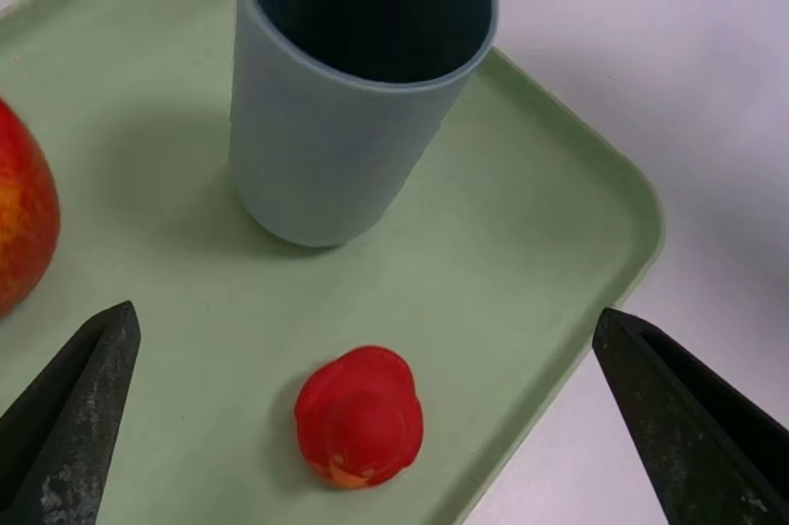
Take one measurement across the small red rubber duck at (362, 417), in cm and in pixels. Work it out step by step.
Physical size ≈ 4.5 cm
Edges: (296, 436), (420, 402)
Size in the image = sqrt((420 - 296)^2 + (436 - 402)^2) = 129 px
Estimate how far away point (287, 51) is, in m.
0.150
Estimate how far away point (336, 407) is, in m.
0.199
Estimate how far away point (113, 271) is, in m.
0.234
